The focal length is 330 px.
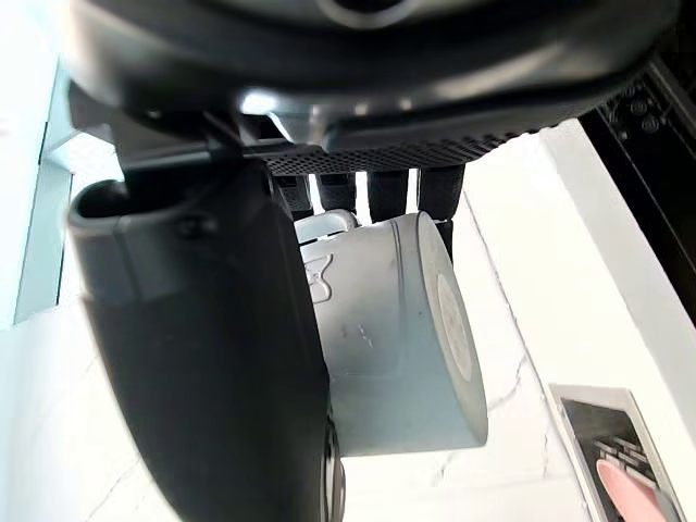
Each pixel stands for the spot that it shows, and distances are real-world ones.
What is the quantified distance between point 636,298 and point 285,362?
1.165ft

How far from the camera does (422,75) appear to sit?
0.048 m

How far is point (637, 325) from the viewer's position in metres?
0.292

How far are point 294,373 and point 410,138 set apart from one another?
2.00 inches

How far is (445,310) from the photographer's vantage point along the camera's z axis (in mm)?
108

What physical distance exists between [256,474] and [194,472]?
0.011m

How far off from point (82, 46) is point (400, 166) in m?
0.074

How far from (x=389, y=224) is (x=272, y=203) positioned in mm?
54

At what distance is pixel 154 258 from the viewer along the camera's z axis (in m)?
0.046

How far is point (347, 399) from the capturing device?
0.311 ft

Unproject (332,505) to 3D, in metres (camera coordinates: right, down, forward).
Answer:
(-0.006, 0.060, 0.082)

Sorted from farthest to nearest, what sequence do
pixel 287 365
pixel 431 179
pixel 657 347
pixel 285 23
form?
pixel 657 347
pixel 431 179
pixel 287 365
pixel 285 23

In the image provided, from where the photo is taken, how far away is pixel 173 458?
0.180 feet

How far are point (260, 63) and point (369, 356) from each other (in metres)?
0.076

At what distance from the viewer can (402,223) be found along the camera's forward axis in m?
0.108

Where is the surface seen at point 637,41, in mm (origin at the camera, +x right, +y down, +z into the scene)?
(40, -32, 46)

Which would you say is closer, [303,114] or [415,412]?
[303,114]

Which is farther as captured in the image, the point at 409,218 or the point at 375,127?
the point at 409,218

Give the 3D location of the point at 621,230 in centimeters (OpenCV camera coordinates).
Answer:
(25.3, -3.4, 31.5)

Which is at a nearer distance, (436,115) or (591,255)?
(436,115)

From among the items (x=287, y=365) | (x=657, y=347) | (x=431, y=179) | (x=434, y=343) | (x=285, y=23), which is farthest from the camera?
(x=657, y=347)

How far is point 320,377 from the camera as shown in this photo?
7.7cm

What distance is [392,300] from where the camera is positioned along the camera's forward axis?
0.098 meters
